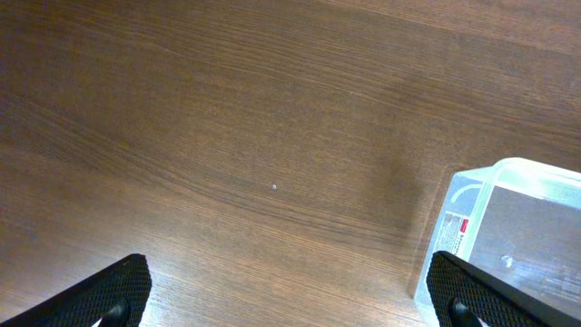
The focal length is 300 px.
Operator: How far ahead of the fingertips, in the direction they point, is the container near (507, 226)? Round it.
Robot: About 8 inches, forward only.
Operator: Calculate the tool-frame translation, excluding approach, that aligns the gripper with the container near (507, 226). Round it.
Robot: To center the container near (507, 226) on the tool axis, the gripper moves 10 inches to the right and 5 inches down.
